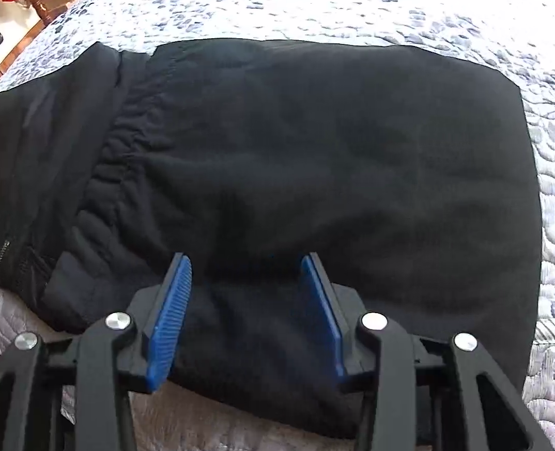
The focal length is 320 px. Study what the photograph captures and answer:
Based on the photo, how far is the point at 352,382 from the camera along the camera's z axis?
7.1 centimetres

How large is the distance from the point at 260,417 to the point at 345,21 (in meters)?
0.356

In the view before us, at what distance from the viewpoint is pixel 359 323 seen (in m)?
0.080

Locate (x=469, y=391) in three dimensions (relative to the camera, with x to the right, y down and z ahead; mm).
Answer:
(45, 40, 57)

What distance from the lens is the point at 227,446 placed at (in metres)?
0.153

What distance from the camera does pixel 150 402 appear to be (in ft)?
0.551

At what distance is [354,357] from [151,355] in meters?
0.050

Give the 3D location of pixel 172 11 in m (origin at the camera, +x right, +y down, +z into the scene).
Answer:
(-0.154, -0.323, 0.385)

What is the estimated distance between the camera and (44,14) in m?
1.300

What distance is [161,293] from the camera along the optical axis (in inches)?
3.68

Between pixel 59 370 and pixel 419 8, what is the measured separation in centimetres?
41.8

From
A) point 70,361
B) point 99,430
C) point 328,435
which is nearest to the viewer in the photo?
point 99,430

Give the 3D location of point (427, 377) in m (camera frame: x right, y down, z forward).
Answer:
(0.041, 0.042, 0.073)

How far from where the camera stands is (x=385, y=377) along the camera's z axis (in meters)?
0.062

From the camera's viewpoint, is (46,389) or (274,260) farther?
(274,260)

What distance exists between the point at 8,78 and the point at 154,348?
691 millimetres

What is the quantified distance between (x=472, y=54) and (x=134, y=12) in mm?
507

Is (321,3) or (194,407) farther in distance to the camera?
(321,3)

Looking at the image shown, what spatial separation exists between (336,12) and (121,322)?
14.35 inches

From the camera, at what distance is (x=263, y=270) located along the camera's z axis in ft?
0.598

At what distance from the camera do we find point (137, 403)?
16.9 centimetres

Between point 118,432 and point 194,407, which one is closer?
point 118,432

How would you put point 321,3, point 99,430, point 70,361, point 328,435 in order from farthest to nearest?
point 321,3, point 328,435, point 70,361, point 99,430
